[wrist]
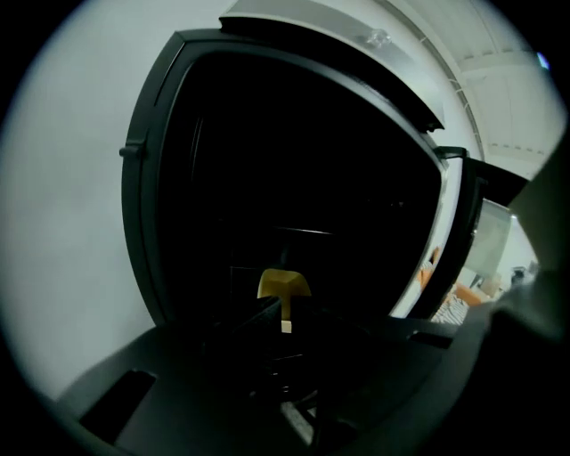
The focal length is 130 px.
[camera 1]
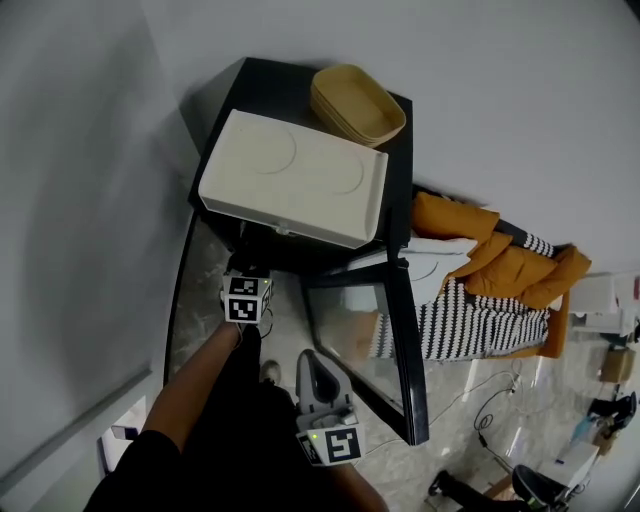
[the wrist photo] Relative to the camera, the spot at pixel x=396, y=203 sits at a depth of 18.0 centimeters.
